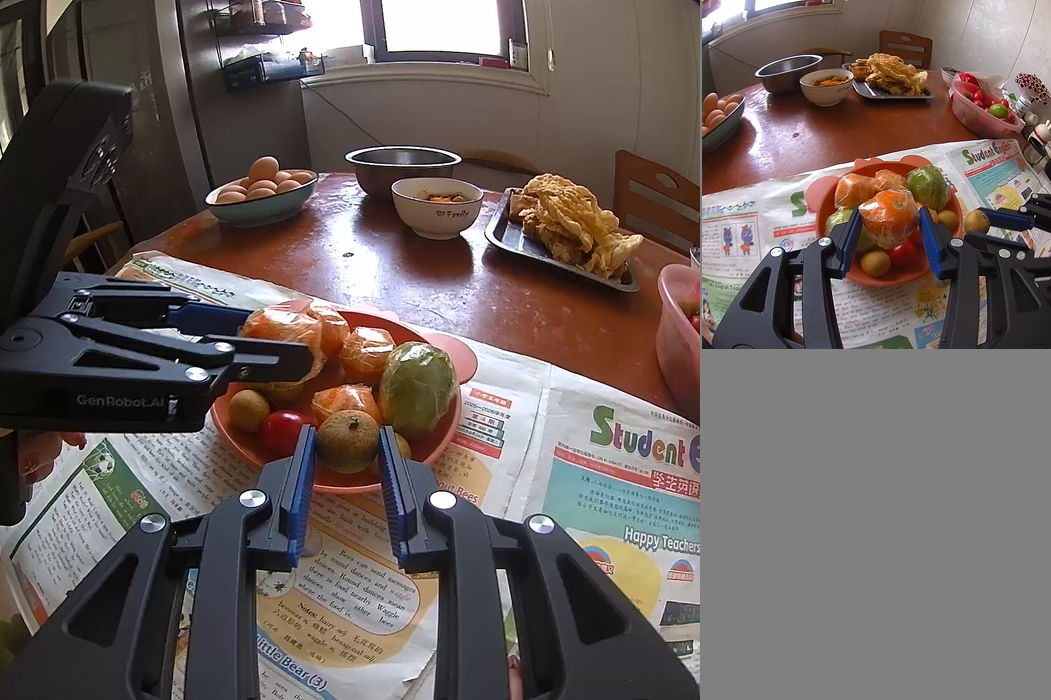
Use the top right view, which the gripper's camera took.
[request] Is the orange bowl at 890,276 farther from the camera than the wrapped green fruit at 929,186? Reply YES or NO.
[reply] NO
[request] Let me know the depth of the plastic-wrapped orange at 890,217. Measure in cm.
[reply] 10
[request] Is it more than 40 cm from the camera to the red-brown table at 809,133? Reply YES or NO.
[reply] NO
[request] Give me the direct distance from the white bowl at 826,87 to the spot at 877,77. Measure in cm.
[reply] 18
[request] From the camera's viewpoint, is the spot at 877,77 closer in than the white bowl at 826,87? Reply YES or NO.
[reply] NO
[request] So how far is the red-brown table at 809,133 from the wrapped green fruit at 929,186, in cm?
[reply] 21
